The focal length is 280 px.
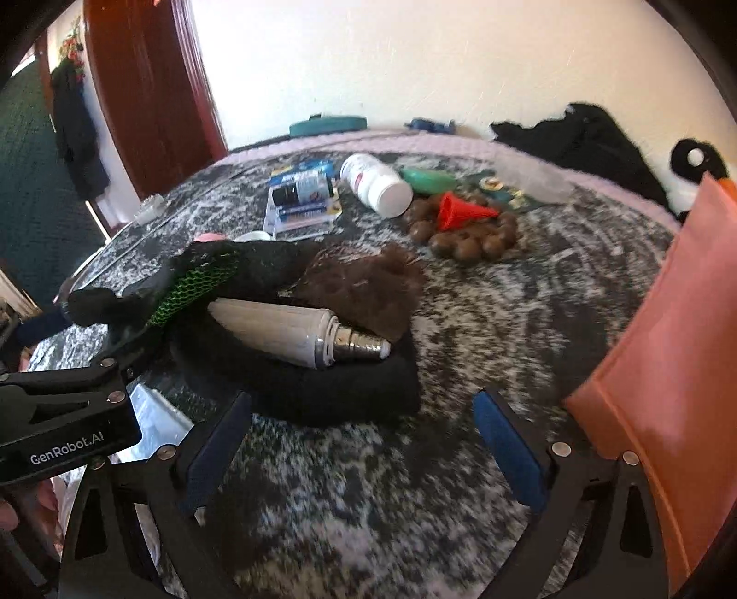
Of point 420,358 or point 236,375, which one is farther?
point 420,358

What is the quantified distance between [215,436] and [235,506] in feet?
0.228

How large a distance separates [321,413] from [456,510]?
3.14 inches

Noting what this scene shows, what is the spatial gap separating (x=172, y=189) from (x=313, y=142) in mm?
311

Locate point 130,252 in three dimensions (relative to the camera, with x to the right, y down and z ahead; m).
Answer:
(-0.338, -0.088, 0.303)

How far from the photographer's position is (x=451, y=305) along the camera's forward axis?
7.07 inches

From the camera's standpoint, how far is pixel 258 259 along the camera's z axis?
15.0 cm

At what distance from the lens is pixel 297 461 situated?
0.126m

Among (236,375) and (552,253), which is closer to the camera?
(236,375)

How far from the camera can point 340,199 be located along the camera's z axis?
290 mm

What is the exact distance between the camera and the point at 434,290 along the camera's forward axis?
190 millimetres

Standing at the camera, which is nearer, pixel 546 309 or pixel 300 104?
pixel 546 309

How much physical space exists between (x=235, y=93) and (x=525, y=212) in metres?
0.833

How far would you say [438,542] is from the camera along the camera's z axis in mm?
94

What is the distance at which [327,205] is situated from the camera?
0.281 m

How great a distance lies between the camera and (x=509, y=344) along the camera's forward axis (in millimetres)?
155

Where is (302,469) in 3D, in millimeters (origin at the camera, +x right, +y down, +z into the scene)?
(-30, 77, 124)

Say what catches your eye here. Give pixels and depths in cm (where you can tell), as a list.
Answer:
- green mesh sleeve (194, 281)
- cloth (304, 383): 12.6 cm
- red cone (461, 212): 21.4 cm
- pink box (673, 350)
